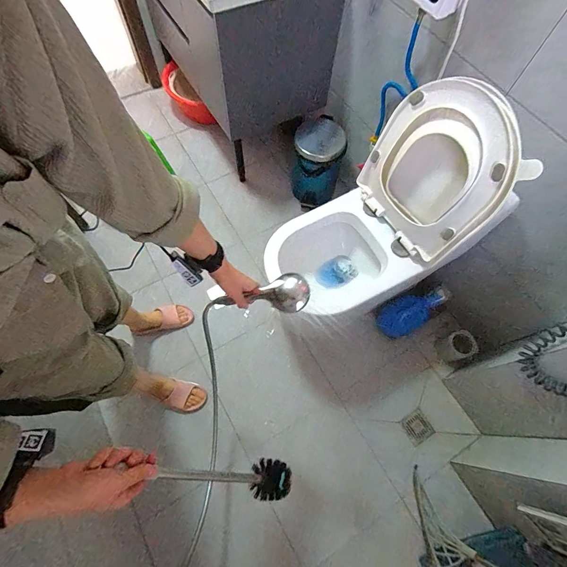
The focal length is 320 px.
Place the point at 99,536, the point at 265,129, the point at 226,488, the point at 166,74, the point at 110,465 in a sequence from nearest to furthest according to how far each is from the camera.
1. the point at 110,465
2. the point at 99,536
3. the point at 226,488
4. the point at 265,129
5. the point at 166,74

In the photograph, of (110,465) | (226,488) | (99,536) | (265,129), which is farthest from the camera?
(265,129)

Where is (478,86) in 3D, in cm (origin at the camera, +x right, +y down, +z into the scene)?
(41.0, -41.3, 66.9)

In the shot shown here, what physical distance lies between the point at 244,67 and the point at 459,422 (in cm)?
173.6

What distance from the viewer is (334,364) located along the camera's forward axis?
1.31m

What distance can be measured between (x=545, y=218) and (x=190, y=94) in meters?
1.70

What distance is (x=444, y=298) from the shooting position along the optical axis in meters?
1.23

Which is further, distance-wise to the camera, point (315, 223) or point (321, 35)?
point (321, 35)

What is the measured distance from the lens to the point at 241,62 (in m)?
1.42

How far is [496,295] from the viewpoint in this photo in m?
1.08

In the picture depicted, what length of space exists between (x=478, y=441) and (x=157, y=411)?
1.21 meters

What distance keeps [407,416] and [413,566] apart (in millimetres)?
452

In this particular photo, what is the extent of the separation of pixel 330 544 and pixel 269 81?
6.013 feet

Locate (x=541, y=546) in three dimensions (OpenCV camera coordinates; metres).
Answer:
(0.665, 0.679, 0.821)

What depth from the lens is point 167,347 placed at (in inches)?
50.04

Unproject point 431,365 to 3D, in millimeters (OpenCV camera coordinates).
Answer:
(594, 330, 1282)

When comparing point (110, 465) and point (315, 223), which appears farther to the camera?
point (315, 223)

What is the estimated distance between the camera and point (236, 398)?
1.24 m

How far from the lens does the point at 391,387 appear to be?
126.6cm

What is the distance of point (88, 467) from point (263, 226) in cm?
129.9

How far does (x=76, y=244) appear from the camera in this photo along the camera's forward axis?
543 mm

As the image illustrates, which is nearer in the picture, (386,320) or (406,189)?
(406,189)

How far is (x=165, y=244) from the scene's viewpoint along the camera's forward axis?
20.06 inches
